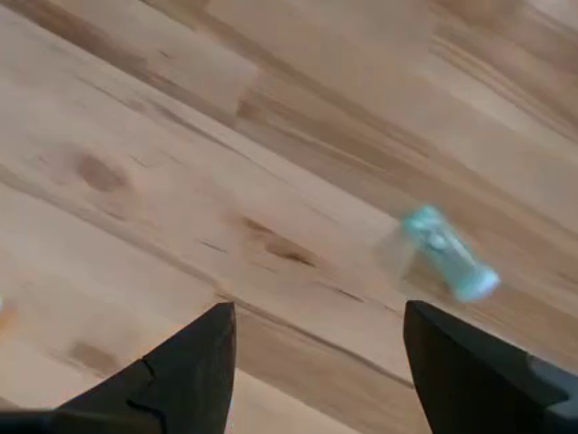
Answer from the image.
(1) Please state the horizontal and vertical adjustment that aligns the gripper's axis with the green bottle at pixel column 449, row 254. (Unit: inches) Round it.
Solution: Move 4 inches to the right and 2 inches down.
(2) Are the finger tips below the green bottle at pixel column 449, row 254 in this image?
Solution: Yes.
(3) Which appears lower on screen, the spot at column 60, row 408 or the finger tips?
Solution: The spot at column 60, row 408 is lower in the picture.
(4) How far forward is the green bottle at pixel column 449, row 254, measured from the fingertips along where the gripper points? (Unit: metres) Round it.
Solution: Approx. 0.17 metres.
